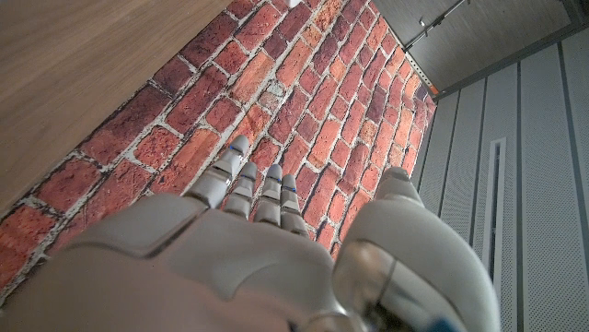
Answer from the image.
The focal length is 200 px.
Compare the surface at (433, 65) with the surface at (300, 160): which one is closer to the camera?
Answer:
surface at (300, 160)
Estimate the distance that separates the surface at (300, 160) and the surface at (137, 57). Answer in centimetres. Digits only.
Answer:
40.6
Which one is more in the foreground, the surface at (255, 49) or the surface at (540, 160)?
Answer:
surface at (255, 49)
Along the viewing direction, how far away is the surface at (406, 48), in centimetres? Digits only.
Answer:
188.0
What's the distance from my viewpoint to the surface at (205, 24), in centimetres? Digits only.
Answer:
52.3
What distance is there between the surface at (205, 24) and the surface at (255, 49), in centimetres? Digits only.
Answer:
13.3
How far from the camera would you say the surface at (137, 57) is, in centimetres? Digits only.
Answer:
37.7
